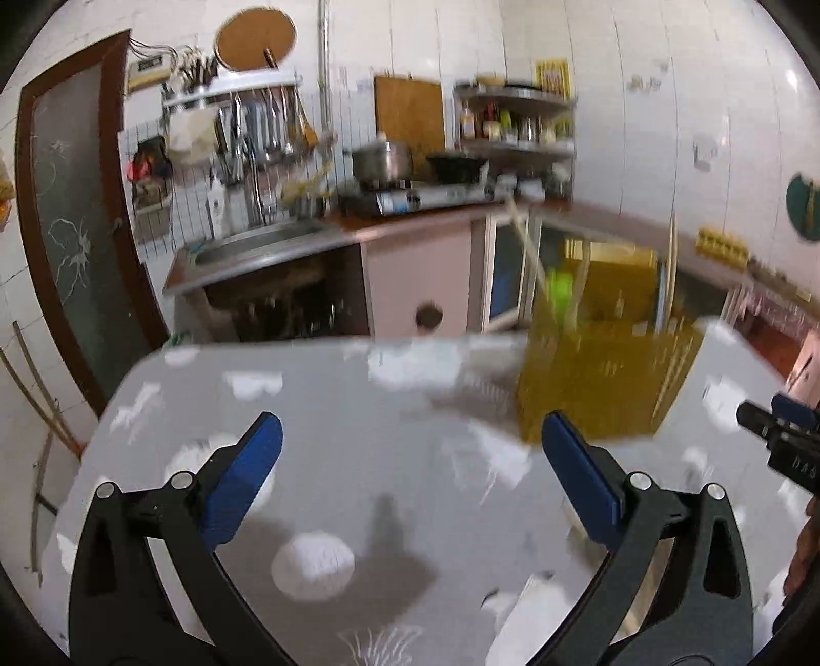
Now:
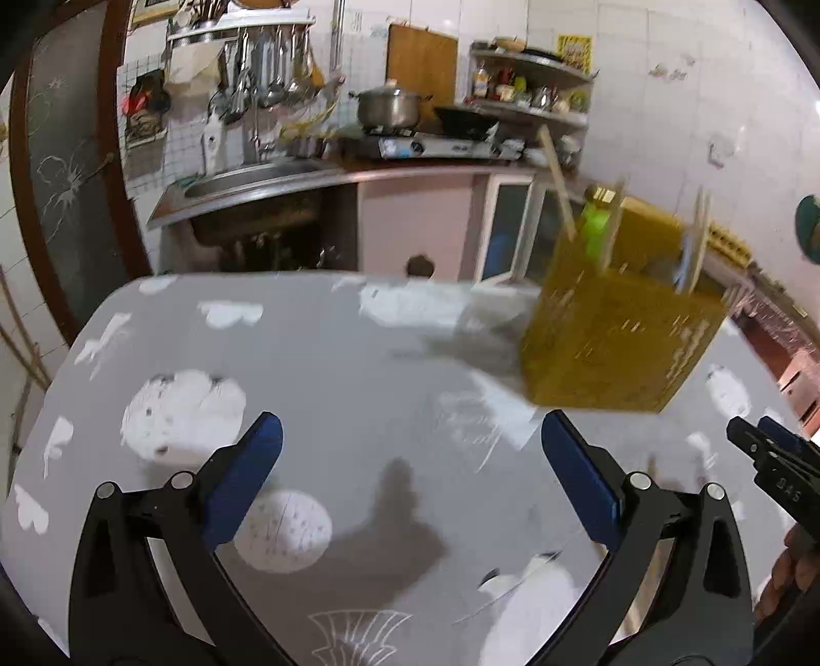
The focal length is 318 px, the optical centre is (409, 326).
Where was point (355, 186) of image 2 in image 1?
[357, 244]
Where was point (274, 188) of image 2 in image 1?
[280, 253]
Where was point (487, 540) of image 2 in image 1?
[487, 565]
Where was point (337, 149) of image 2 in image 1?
[338, 207]
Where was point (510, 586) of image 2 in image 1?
[510, 603]
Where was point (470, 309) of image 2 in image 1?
[467, 366]
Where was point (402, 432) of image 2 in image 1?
[410, 480]
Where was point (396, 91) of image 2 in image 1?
[387, 145]
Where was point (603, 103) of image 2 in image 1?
[586, 127]
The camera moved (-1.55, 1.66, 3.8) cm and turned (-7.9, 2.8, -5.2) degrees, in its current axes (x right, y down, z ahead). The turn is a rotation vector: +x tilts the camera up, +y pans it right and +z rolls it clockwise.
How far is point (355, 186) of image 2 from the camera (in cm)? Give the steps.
Match in image 1: (357, 244)
Lens distortion: too large to triangulate
Depth by eye ≈ 88.4 cm
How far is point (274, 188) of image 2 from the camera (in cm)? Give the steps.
Match in image 1: (280, 253)
Lens distortion: too large to triangulate
Depth by eye ≈ 72.0 cm
